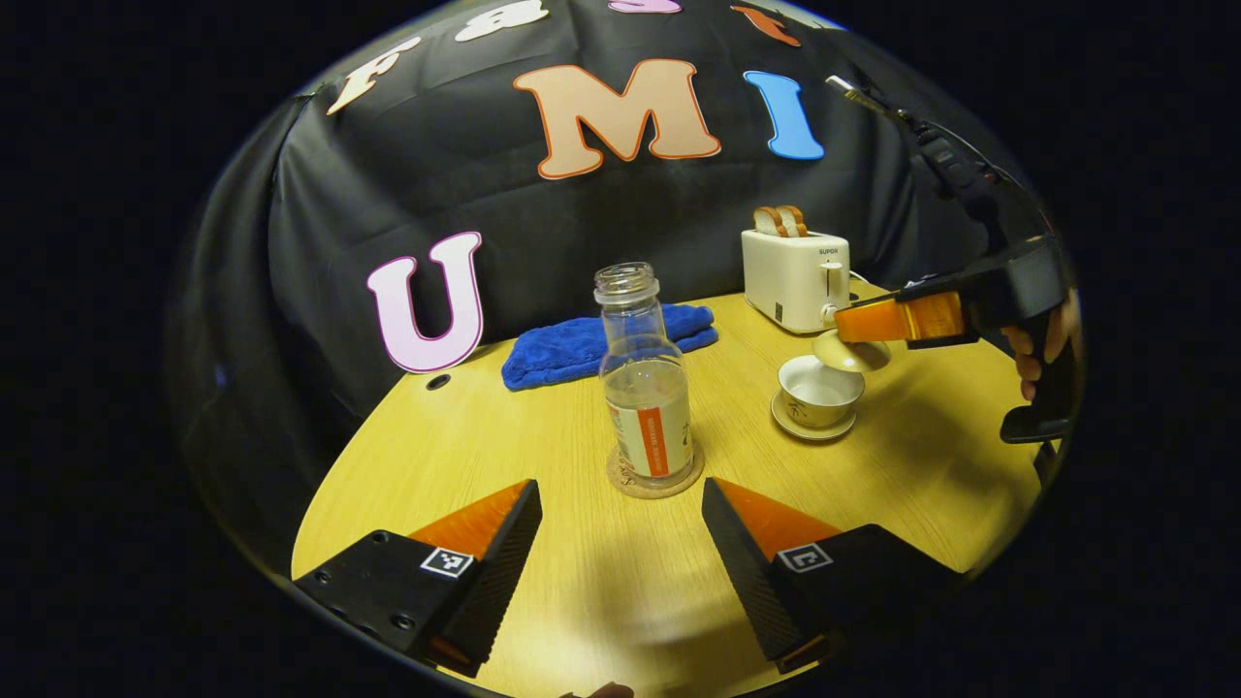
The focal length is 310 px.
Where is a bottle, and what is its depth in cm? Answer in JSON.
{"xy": [644, 379], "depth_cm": 18.7}
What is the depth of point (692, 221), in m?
0.553
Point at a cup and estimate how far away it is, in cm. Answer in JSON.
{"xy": [820, 391], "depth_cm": 25.7}
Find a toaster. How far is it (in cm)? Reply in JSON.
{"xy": [795, 268], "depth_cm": 37.5}
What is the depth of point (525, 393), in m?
0.428
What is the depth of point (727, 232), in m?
0.568
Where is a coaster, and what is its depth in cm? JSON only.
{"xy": [622, 478], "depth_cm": 25.4}
